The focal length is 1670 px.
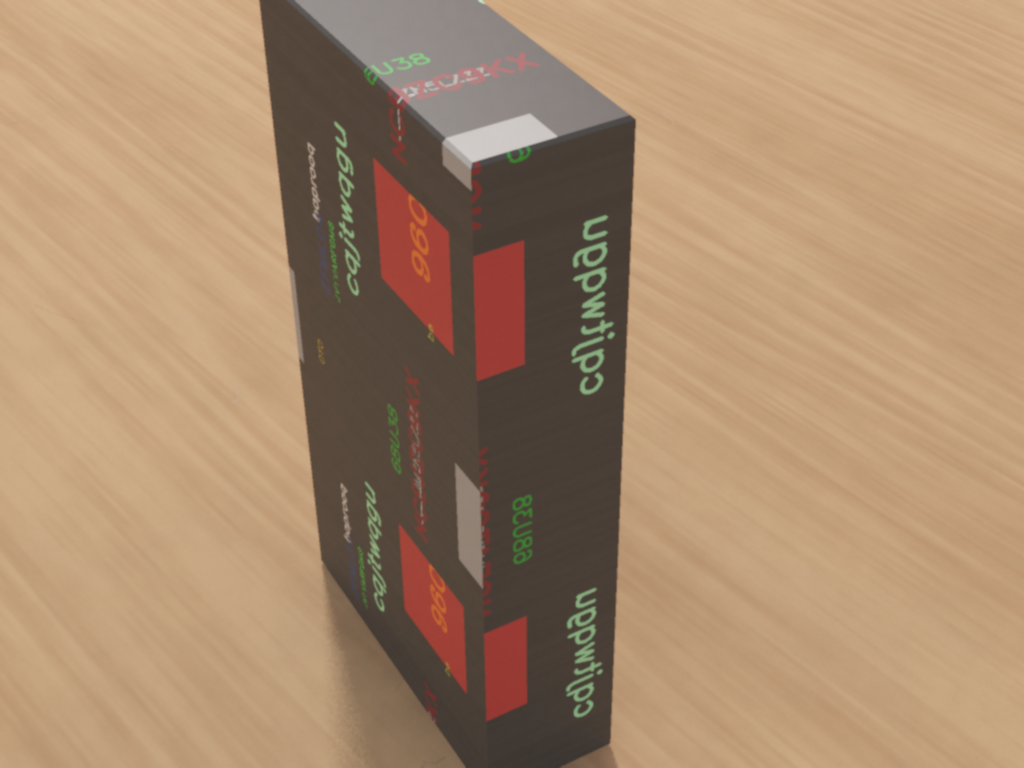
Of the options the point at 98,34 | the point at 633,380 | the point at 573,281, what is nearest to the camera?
the point at 573,281

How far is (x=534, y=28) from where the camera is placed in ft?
2.42

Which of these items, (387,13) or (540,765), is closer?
(387,13)

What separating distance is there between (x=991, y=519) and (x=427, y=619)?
0.18 meters

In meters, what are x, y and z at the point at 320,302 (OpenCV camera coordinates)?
(-0.046, -0.019, 0.397)

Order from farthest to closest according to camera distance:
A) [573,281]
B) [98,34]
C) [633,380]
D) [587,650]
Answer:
[98,34]
[633,380]
[587,650]
[573,281]

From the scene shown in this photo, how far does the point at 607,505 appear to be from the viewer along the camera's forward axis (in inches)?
14.46

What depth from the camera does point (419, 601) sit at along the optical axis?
1.324ft

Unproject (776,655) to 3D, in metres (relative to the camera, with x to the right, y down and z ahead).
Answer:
(0.070, 0.072, 0.443)

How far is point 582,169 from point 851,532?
207 mm

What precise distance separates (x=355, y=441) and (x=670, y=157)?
27.9cm

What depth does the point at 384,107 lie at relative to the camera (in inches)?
12.70

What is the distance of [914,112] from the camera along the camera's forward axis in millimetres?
674

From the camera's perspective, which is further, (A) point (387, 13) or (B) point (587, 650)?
(B) point (587, 650)

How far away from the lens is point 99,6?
758 mm

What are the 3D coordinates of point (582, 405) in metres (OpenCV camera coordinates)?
(0.015, 0.004, 0.345)

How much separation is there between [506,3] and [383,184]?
17.38 inches

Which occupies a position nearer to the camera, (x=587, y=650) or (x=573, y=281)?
(x=573, y=281)

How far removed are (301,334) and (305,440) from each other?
0.332 ft

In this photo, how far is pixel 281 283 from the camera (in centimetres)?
58.2

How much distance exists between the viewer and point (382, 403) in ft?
1.25

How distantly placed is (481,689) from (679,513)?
0.12 meters

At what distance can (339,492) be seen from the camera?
17.09 inches
